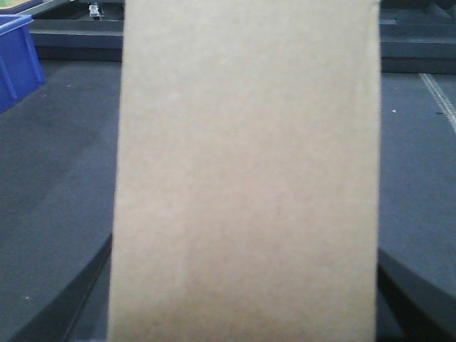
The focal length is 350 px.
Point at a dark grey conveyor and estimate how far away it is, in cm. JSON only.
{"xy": [57, 178], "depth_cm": 62.5}
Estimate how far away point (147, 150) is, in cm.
7.6
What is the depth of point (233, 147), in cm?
7.4
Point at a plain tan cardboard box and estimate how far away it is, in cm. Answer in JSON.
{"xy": [246, 164], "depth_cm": 7.4}
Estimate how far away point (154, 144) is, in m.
0.07
